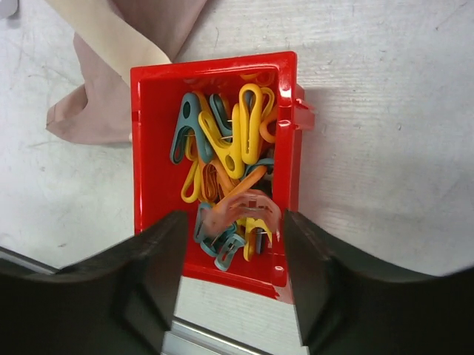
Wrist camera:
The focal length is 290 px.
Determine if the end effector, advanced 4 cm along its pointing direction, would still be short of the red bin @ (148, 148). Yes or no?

Yes.

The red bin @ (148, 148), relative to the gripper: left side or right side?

For the red bin @ (148, 148), it's left.

